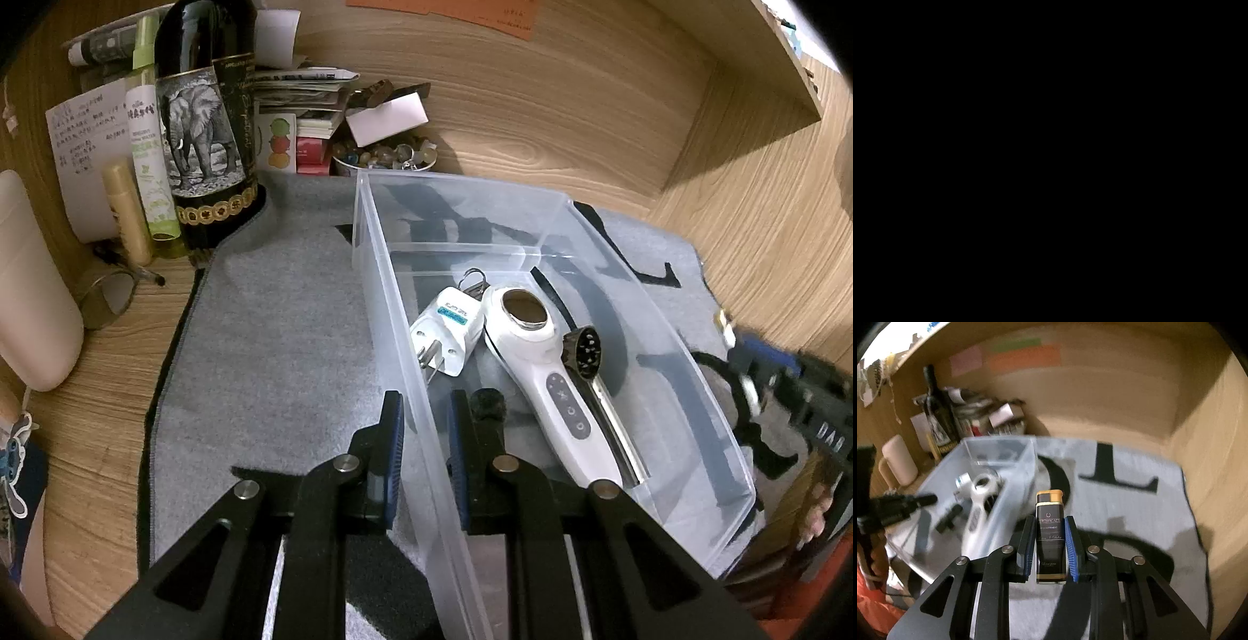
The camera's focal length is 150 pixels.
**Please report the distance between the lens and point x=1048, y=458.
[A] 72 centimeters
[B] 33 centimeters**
[B] 33 centimeters

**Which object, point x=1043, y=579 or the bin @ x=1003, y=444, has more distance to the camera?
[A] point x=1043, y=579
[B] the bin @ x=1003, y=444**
[B] the bin @ x=1003, y=444

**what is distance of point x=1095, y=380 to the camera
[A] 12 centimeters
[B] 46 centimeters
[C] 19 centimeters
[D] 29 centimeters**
[D] 29 centimeters

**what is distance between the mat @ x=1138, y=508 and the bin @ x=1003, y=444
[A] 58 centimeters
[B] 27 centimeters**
[B] 27 centimeters

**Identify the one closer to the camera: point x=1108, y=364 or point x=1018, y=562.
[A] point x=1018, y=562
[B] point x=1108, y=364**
[A] point x=1018, y=562

